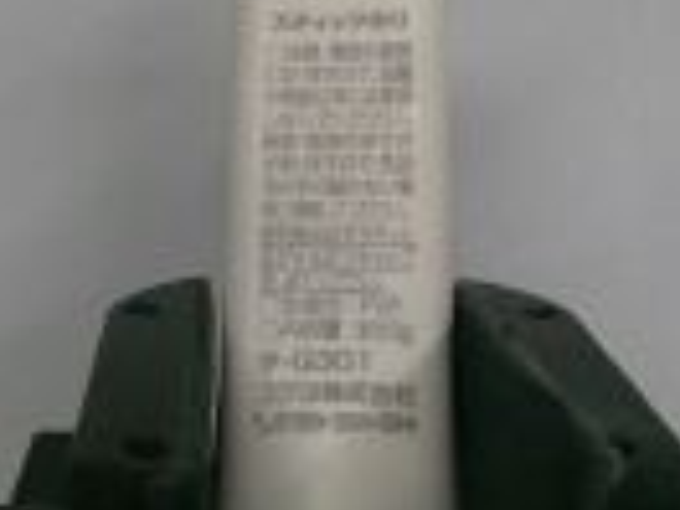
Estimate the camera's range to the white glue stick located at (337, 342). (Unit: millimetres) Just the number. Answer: 97
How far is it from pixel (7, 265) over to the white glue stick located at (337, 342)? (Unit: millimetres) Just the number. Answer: 54
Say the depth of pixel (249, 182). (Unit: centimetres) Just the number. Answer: 10.2
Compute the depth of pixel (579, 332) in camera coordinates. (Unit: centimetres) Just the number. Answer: 9.3
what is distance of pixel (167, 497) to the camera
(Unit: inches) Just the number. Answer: 2.9
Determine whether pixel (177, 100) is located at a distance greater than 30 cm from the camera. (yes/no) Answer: No.
